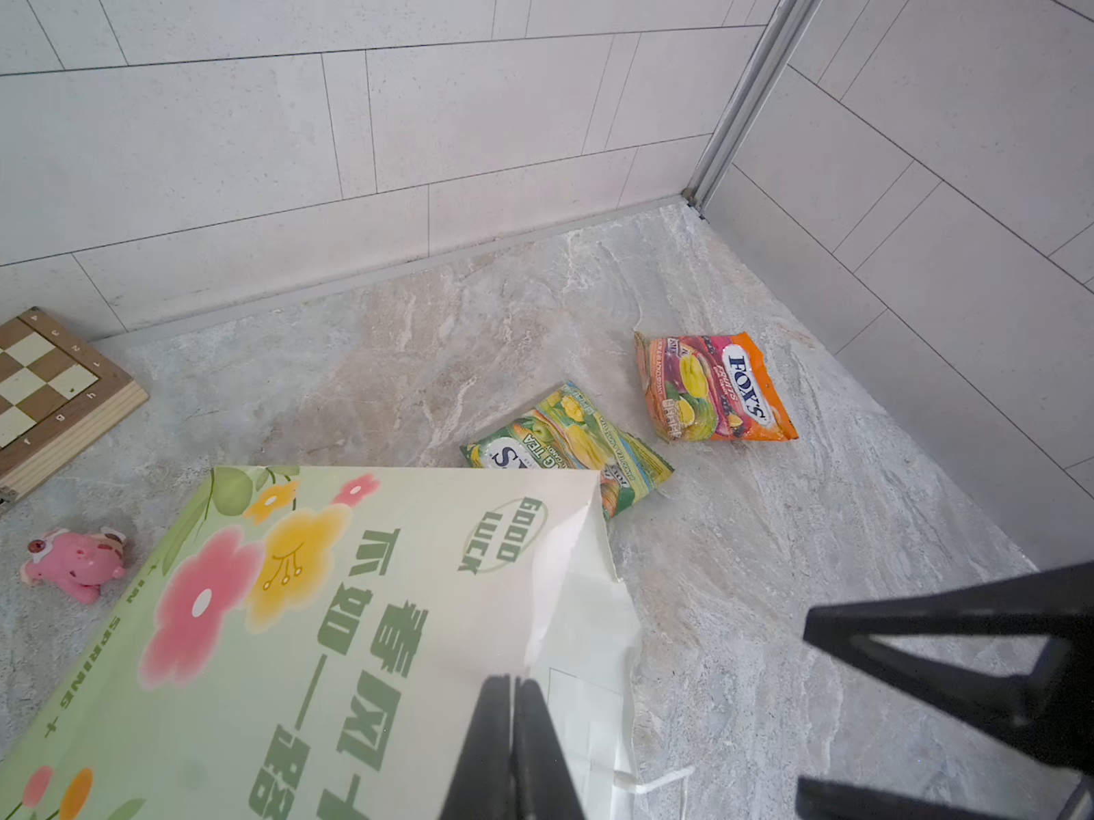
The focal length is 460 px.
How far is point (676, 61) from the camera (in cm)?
54.9
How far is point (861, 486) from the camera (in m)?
0.497
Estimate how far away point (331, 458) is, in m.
0.415
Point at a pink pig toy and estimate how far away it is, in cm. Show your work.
Position in the image: (76, 562)
Opposite edges: (21, 567), (122, 565)
Apparent span = sqrt((122 - 21)^2 + (567 - 565)^2) = 101 px
Physical span: about 6.7 cm
Distance = focal length * physical span / apparent span = 460 * 6.7 / 101 = 30.5 cm
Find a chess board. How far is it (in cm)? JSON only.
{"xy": [3, 411], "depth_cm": 35.7}
